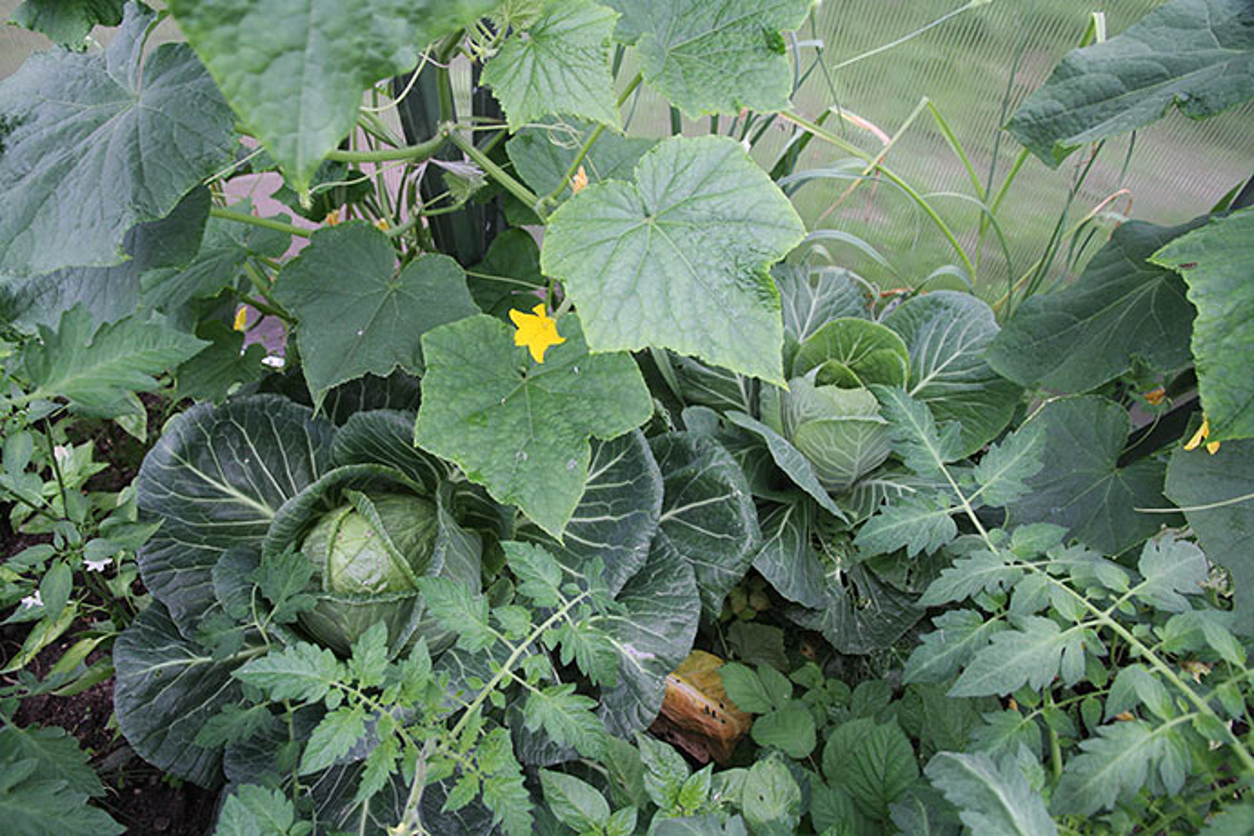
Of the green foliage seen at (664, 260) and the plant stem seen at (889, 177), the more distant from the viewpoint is the plant stem.
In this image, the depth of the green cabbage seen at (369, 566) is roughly 881 mm.
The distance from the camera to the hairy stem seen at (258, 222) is 864 mm.
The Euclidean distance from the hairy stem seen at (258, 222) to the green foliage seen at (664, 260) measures 360 mm.
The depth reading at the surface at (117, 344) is 718 mm.
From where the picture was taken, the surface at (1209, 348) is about 747 mm away.
